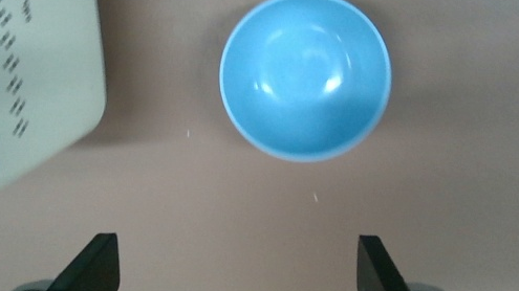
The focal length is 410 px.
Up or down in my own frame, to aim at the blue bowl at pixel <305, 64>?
Per the wrist feed, pointing the jaws at the blue bowl at pixel <305, 64> needs a move up.

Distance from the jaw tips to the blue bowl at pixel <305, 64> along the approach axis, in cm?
The fingertips would draw even with the blue bowl at pixel <305, 64> after a forward move of 19 cm.

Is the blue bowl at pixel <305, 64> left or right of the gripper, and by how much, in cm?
The horizontal offset in the image from the tool tip to the blue bowl at pixel <305, 64> is 5 cm to the right.

